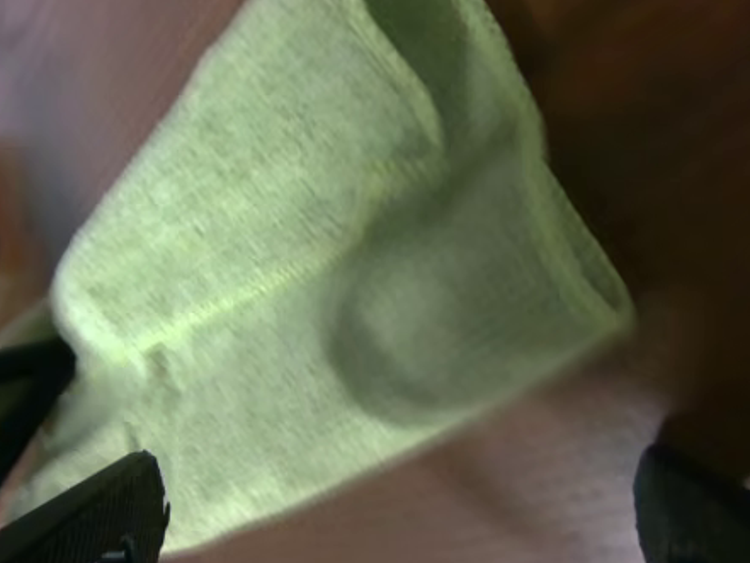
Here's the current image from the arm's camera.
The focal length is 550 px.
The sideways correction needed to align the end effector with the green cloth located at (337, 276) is 0.013 m to the left.
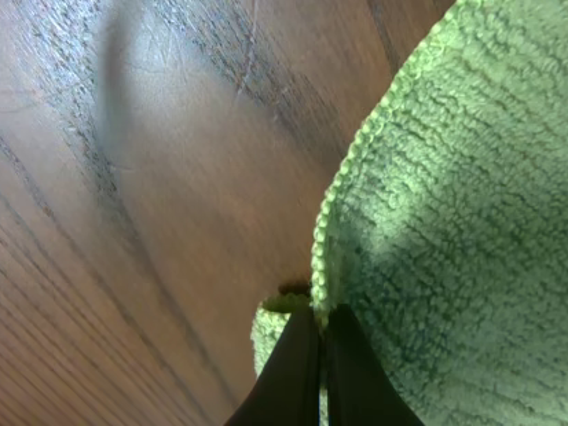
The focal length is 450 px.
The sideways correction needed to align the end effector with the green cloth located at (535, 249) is 0.045 m to the right.
